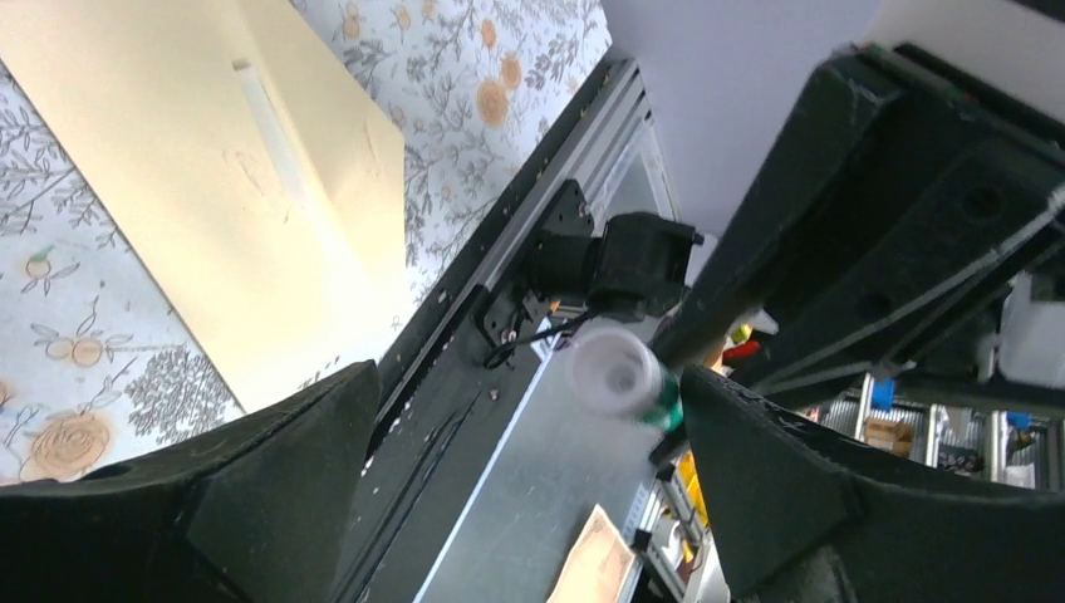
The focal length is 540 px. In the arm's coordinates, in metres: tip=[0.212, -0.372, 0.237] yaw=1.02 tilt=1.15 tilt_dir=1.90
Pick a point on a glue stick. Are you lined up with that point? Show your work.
Glue stick: at (623, 383)
Spot straight below the gripper: (527, 375)
Error right in the image ~ -0.009 m, after correcting for the viewing angle (in raw pixels, the point is right of the landing spot)
Error up in the image ~ 0.003 m
Image right, in the arm's axes = (cos(yaw), sin(yaw)) = (cos(1.02), sin(1.02)) = (0.523, 0.852)
Image up, in the arm's axes = (-sin(yaw), cos(yaw)) = (-0.852, 0.523)
Move = error right * image right + error up * image up = -0.009 * (0.523, 0.852) + 0.003 * (-0.852, 0.523) = (-0.007, -0.006) m
Goal = tip + move = (0.212, -0.372) + (-0.007, -0.006) = (0.205, -0.378) m
Distance to move = sqrt((-0.007)**2 + (-0.006)**2) = 0.009 m
Lined up (within 0.02 m)? 0.009 < 0.02, so yes
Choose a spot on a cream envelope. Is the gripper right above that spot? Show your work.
Cream envelope: at (234, 147)
Spot straight below the gripper: (527, 375)
Error right in the image ~ 0.031 m, after correcting for the viewing angle (in raw pixels, the point is left of the landing spot)
Error up in the image ~ 0.092 m
Image right, in the arm's axes = (cos(yaw), sin(yaw)) = (cos(1.02), sin(1.02)) = (0.523, 0.852)
Image up, in the arm's axes = (-sin(yaw), cos(yaw)) = (-0.852, 0.523)
Move = error right * image right + error up * image up = 0.031 * (0.523, 0.852) + 0.092 * (-0.852, 0.523) = (-0.062, 0.075) m
Goal = tip + move = (0.212, -0.372) + (-0.062, 0.075) = (0.150, -0.297) m
Distance to move = sqrt((-0.062)**2 + 0.075**2) = 0.097 m
Lined up (within 0.02 m)? 0.097 >= 0.02, so no
